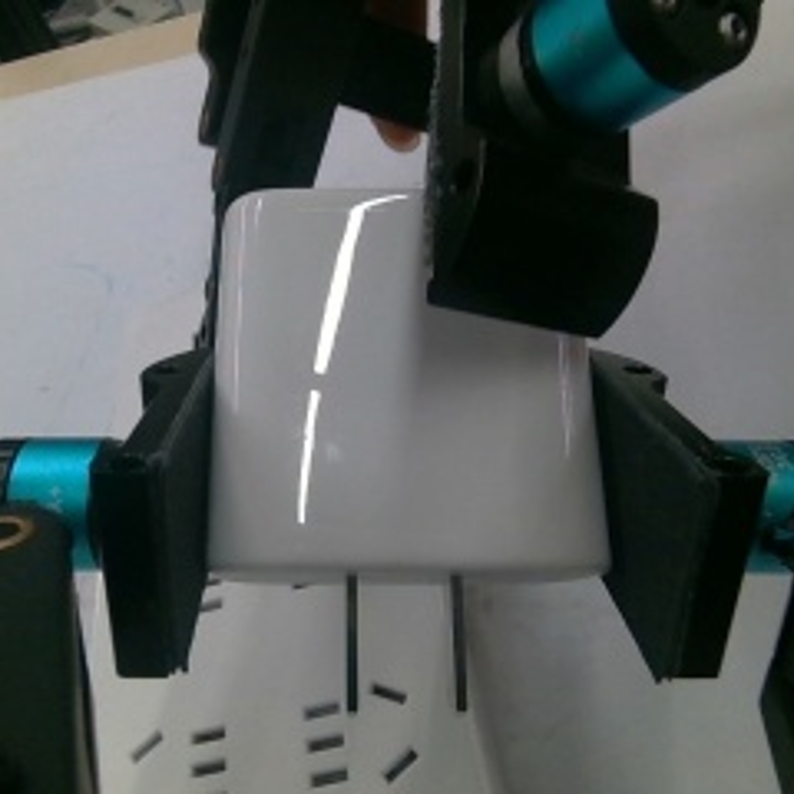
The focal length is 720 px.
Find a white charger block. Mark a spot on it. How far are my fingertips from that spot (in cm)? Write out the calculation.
Where the fingertips would meet: at (392, 444), depth ≈ 11.4 cm
White charger block: at (405, 448), depth ≈ 9.1 cm
Ahead = object depth − fingertip depth = 9.1 − 11.4 = -2.3 cm
Right of the fingertips ≈ 0.0 cm
Down from the fingertips ≈ -0.1 cm
Straight-line distance = √(ahead² + right² + down²) = √((-2.3)² + 0.0² + (-0.1)²) = 2.3 cm
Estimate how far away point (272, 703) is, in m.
0.153
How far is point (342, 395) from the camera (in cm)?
9.3
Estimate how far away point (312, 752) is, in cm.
14.4
